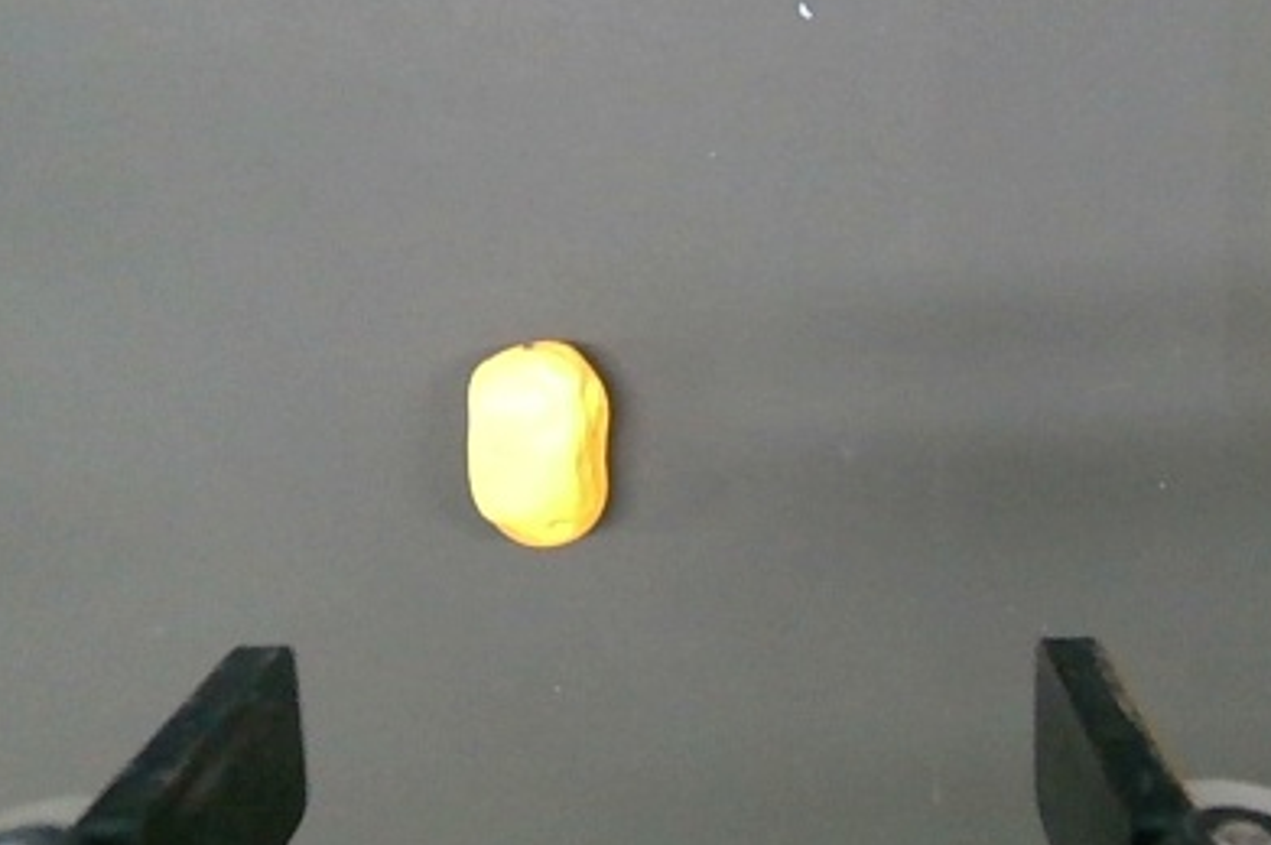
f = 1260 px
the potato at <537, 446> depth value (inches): 21
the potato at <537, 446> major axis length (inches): 4
